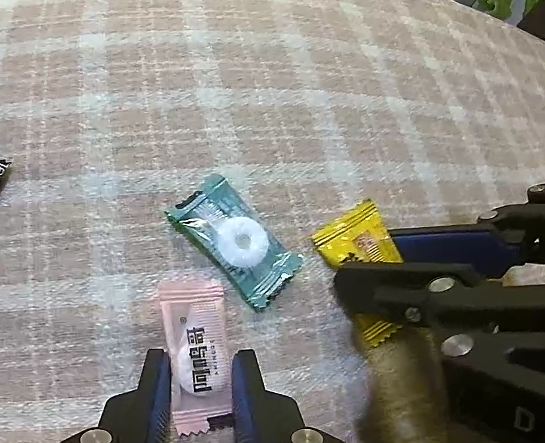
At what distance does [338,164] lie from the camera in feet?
0.560

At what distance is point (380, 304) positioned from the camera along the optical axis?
11.8 centimetres

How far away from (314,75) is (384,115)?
3.9 centimetres

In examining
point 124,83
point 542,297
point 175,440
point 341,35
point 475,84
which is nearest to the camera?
point 542,297

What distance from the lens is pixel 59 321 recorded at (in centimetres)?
11.2

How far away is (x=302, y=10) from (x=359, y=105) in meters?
0.070

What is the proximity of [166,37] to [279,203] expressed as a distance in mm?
95

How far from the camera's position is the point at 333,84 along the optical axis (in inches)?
7.48

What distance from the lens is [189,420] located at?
0.365ft

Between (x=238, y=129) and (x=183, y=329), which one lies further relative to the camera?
(x=238, y=129)

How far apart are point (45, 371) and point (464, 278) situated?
126 mm

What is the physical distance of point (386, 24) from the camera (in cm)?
23.0

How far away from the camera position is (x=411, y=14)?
9.75 inches

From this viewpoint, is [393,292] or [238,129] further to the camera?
[238,129]

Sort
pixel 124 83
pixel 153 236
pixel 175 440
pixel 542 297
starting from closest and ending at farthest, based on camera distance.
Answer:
pixel 542 297 → pixel 175 440 → pixel 153 236 → pixel 124 83

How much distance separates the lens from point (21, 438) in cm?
9.3

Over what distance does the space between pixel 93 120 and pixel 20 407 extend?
0.352 ft

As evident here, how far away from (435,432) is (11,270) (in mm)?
168

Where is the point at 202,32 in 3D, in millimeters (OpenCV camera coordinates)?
(-30, -91, 178)

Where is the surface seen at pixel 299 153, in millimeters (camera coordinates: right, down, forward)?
(11, -28, 166)

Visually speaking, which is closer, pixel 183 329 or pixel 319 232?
pixel 183 329

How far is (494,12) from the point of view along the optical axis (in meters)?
0.723

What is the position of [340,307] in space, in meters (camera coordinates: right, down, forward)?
(0.025, 0.031, 0.145)
